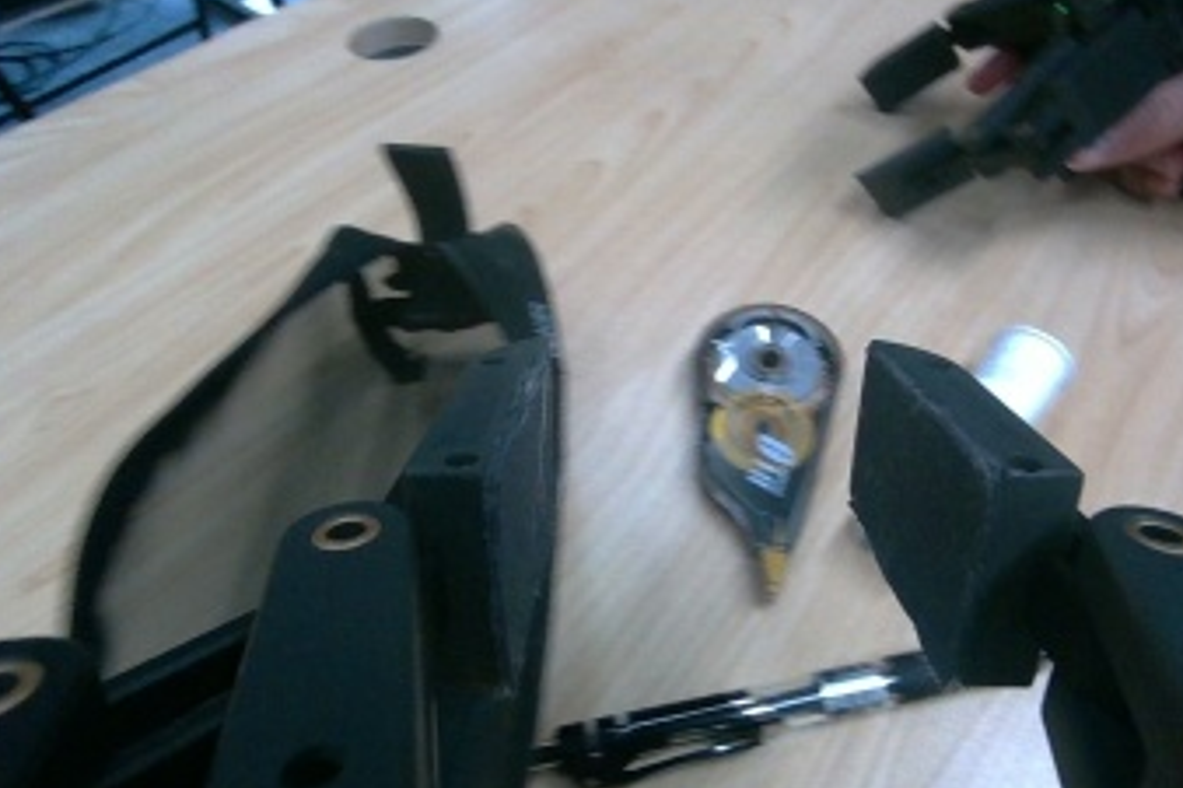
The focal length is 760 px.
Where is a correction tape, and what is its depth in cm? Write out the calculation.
Position in the image: (761, 425)
Opposite edges: (701, 451), (817, 451)
Apparent size = 817 - 701 = 116 px
Real size ≈ 3.5 cm
Distance from the camera = focal length · real size / apparent size = 760 · 3.5 / 116 = 22.9 cm
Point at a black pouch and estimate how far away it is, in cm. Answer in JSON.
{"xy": [425, 330], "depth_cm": 24.8}
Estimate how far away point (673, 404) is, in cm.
25.6
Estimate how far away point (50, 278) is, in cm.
30.5
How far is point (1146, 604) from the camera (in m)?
0.062
